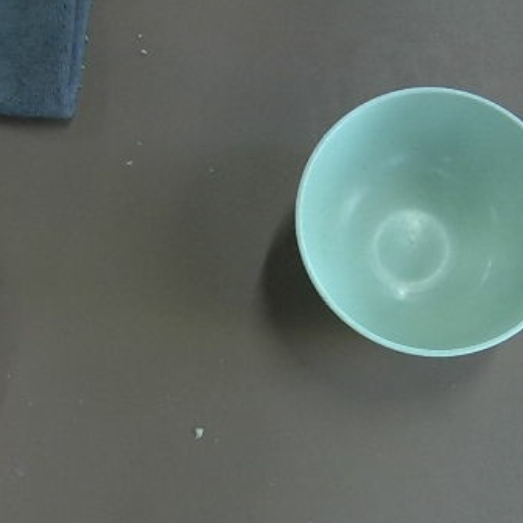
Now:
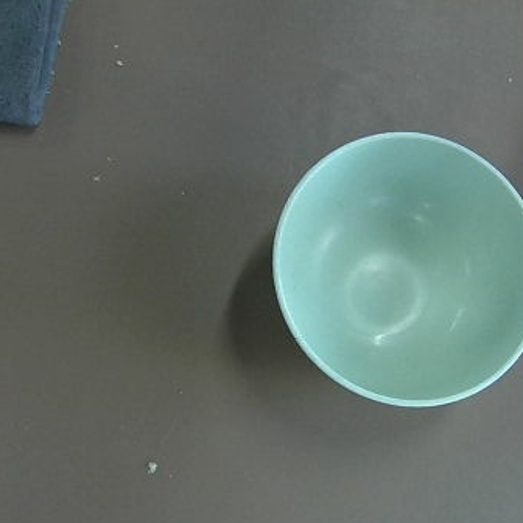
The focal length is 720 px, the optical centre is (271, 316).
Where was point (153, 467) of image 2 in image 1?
[200, 432]
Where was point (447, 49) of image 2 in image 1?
[464, 3]
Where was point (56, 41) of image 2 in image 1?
[83, 36]
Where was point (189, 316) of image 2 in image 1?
[224, 287]
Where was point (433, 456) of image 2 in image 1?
[474, 409]
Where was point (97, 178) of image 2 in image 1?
[129, 162]
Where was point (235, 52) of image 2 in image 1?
[253, 29]
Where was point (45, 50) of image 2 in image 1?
[73, 46]
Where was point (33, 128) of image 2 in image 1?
[68, 120]
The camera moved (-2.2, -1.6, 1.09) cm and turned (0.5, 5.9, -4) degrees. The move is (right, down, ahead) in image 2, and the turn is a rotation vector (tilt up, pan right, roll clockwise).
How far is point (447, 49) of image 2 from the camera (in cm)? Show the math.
Match in image 1: (464, 3)
Lens distortion: small
Without the rotation = (464, 3) rotated by (-0.5, -5.9, 4) degrees = (406, 29)
Disparity in x = 406 - 447 = -41 px
Pixels from centre = 406 - 271 = 135 px
Depth = (focal length · move right - pixels from centre · move ahead) / disparity = (720 · (-2.2) - 135 · 1.09) / (-41) = (-1584 - 147.15) / (-41) = -1731.15 / (-41) = 42.2 cm
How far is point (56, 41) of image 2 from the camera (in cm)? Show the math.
Match in image 1: (83, 36)
Lens distortion: small
Without the rotation = (83, 36) rotated by (-0.5, -5.9, 4) degrees = (23, 19)
Disparity in x = 23 - 56 = -33 px
Pixels from centre = 23 - 271 = -248 px
Depth = (focal length · move right - pixels from centre · move ahead) / disparity = (720 · (-2.2) - (-248) · 1.09) / (-33) = (-1584 - (-270.32)) / (-33) = -1313.68 / (-33) = 39.8 cm
